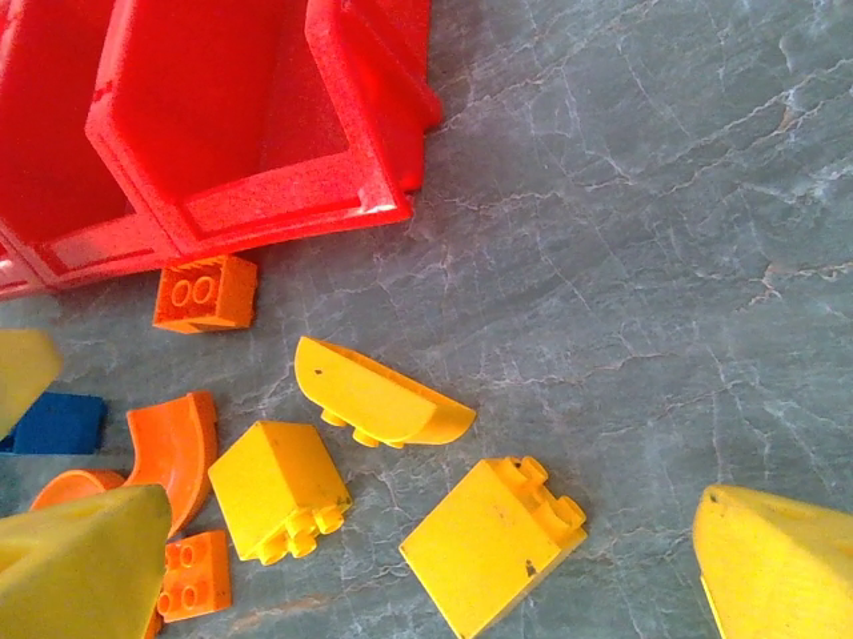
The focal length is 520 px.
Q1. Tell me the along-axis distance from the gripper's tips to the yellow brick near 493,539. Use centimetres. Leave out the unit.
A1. 3.2

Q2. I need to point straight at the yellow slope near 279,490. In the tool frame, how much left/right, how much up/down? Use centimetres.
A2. left: 5.4, down: 6.2

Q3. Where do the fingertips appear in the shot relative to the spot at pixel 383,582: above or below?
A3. above

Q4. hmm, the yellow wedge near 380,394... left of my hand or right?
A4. left

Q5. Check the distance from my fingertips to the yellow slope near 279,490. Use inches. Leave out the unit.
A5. 4.2

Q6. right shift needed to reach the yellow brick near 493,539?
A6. yes

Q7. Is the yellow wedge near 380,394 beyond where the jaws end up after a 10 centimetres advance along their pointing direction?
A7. no

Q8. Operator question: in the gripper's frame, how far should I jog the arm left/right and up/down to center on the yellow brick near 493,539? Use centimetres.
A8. right: 1.6, down: 4.4

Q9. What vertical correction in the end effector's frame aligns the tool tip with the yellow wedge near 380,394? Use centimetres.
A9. down: 2.5

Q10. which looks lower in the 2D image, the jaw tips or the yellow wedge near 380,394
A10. the jaw tips

